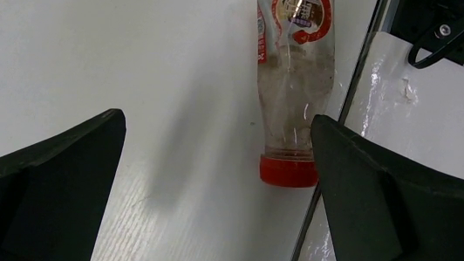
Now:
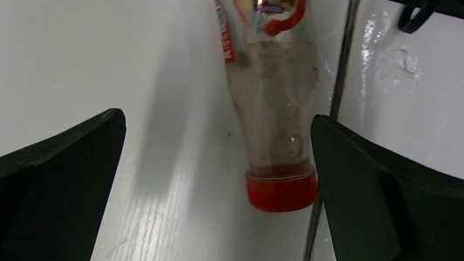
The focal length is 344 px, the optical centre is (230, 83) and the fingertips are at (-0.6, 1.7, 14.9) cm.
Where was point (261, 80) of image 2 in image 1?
[285, 76]
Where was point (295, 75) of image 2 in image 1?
[314, 79]
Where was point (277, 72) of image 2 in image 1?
[300, 71]
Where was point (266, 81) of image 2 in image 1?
[289, 77]
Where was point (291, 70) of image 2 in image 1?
[311, 74]
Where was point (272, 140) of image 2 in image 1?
[287, 127]
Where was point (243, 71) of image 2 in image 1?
[271, 71]
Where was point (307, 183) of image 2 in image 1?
[311, 167]
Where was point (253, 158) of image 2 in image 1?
[269, 140]
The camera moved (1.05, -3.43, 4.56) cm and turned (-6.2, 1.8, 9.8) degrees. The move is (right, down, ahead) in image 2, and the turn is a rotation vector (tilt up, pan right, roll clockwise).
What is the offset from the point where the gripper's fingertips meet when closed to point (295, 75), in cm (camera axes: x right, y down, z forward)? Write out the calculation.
Match in image 1: (314, 79)
Lens distortion: small
Without the rotation = (314, 79) rotated by (6.2, -1.8, -9.8) degrees = (298, 29)
Shift in y = 29 - 75 = -46 px
Pixels from centre = 29 - 83 = -54 px
Depth = (focal length × move down - pixels from centre × move ahead) / shift = (344 × (-3.43) - (-54) × 4.56) / (-46) = (-1179.92 - (-246.24)) / (-46) = -933.68 / (-46) = 20.3 cm
Right of the camera = (x - centre x) × depth / focal length = (295 - 230) × 20.3 / 344 = 3.8 cm
Down from the camera = (y - centre y) × depth / focal length = (75 - 83) × 20.3 / 344 = -0.5 cm
From the fingertips = (right, down, depth) - fingertips = (3.8, -0.5, 20.3) - (-0.6, 1.7, 14.9) = (4.4, -2.2, 5.4) cm
Is that point where the fingertips would close? no
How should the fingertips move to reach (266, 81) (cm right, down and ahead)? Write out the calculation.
Match in image 1: (289, 77)
Lens distortion: small
Without the rotation = (289, 77) rotated by (6.2, -1.8, -9.8) degrees = (273, 31)
Shift in y = 31 - 81 = -50 px
Pixels from centre = 31 - 83 = -52 px
Depth = (focal length × move down - pixels from centre × move ahead) / shift = (344 × (-3.43) - (-52) × 4.56) / (-50) = (-1179.92 - (-237.12)) / (-50) = -942.8 / (-50) = 18.9 cm
Right of the camera = (x - centre x) × depth / focal length = (266 - 230) × 18.9 / 344 = 2.0 cm
Down from the camera = (y - centre y) × depth / focal length = (81 - 83) × 18.9 / 344 = -0.1 cm
From the fingertips = (right, down, depth) - fingertips = (2.0, -0.1, 18.9) - (-0.6, 1.7, 14.9) = (2.6, -1.8, 4.0) cm
Is that point where the fingertips would close? no
